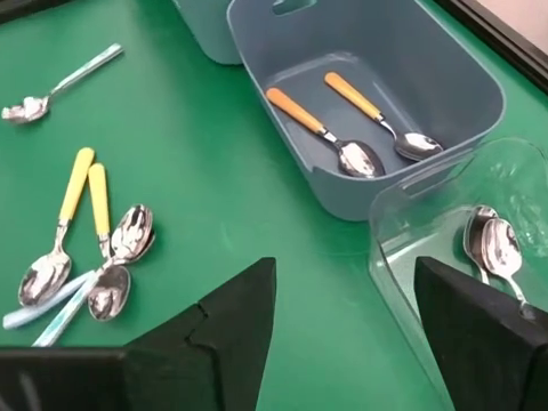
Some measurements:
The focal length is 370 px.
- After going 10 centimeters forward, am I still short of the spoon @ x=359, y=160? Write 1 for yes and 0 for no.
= 1
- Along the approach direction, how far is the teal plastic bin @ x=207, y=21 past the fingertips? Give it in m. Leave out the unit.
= 0.38
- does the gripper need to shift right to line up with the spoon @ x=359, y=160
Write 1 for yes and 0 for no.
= 1
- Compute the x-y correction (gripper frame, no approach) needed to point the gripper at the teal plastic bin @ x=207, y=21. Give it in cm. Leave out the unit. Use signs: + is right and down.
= (-13, -11)
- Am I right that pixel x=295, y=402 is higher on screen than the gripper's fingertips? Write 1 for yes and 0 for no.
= 0
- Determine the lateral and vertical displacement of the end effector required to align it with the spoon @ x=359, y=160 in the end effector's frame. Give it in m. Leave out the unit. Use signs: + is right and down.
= (0.05, 0.04)
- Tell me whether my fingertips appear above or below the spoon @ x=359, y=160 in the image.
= below
